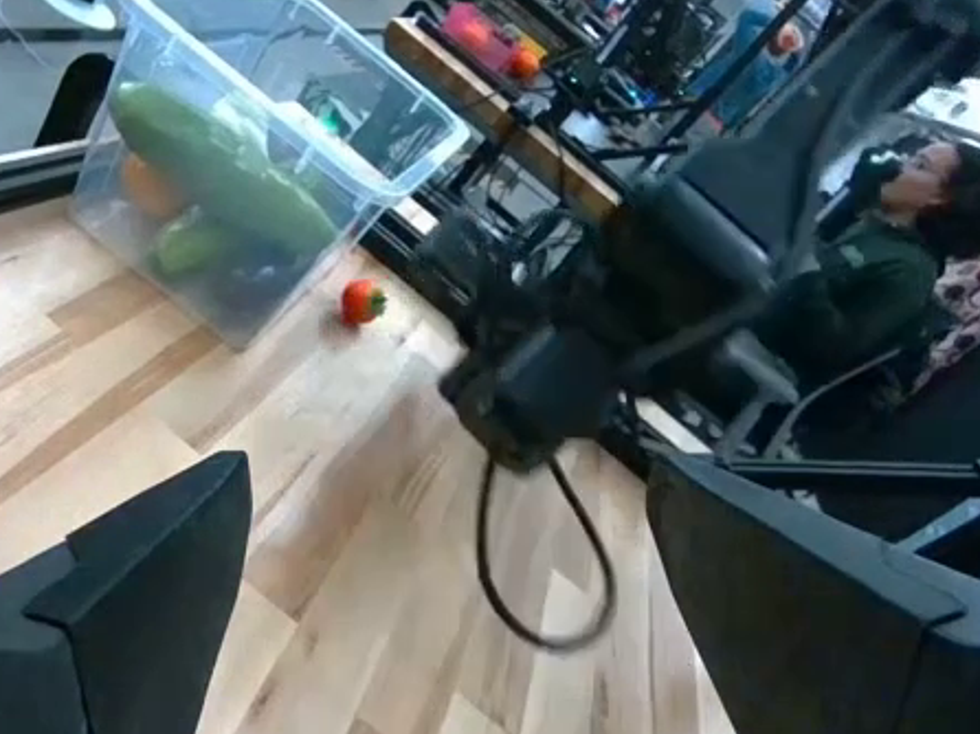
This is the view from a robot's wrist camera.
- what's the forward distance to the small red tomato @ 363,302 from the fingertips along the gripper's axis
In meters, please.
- 0.440 meters
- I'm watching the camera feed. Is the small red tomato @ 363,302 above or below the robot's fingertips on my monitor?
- above
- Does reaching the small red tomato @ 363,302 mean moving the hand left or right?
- left
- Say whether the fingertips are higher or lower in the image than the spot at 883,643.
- higher
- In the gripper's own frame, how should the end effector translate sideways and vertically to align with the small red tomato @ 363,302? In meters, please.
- left: 0.035 meters, down: 0.088 meters
